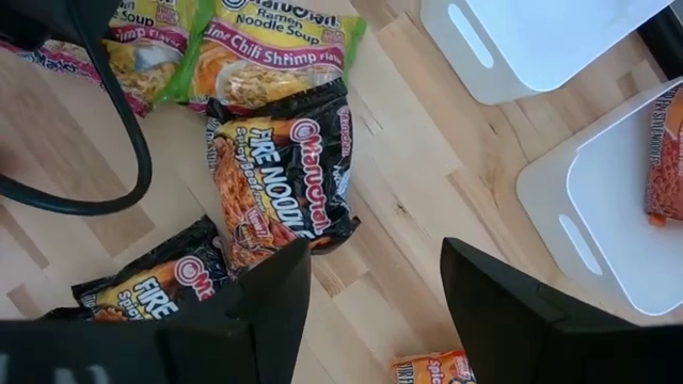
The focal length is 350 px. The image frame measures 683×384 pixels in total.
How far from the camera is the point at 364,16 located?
1.063 ft

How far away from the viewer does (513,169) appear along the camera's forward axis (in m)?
0.337

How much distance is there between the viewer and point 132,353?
0.036 m

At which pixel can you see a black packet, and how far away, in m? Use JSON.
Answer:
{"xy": [280, 176], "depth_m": 0.269}

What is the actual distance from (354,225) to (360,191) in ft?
0.168

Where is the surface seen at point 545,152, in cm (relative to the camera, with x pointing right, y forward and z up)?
(19.9, 34.0, 4.2)

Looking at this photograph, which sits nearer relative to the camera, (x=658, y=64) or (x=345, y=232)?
(x=345, y=232)

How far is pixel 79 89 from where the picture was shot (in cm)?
30.1

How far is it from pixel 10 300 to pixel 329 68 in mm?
337

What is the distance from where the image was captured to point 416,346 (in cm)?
32.7

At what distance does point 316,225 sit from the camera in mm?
270

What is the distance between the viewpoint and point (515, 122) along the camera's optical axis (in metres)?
0.337

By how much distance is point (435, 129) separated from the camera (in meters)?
0.330

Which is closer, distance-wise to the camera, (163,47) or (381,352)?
(163,47)

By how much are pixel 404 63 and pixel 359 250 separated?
0.182m

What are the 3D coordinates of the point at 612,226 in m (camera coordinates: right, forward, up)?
(0.268, 0.343, -0.032)

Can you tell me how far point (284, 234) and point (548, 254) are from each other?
260mm
